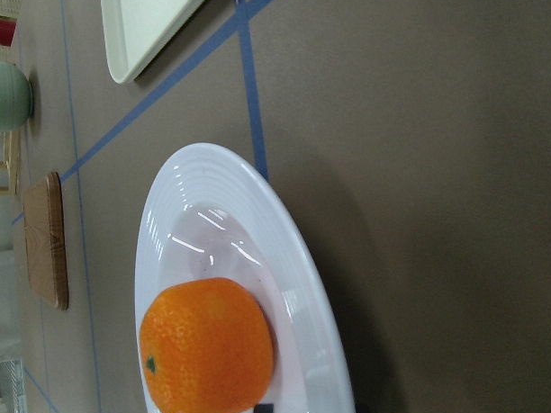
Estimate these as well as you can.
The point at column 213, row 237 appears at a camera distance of 0.23 meters.
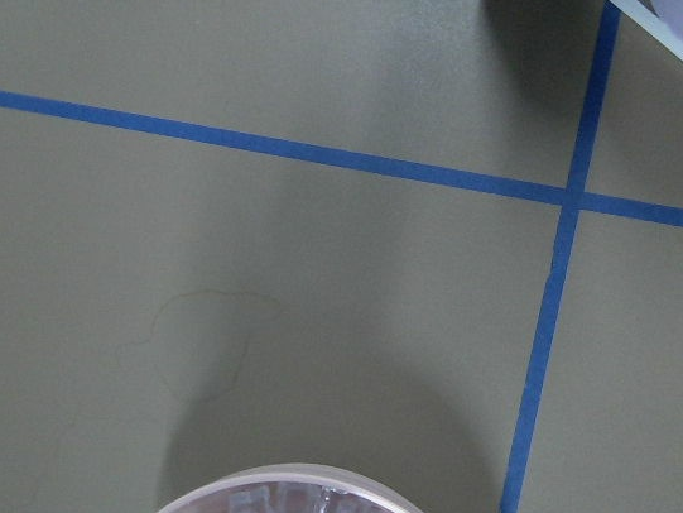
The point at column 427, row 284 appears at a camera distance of 0.34 meters.
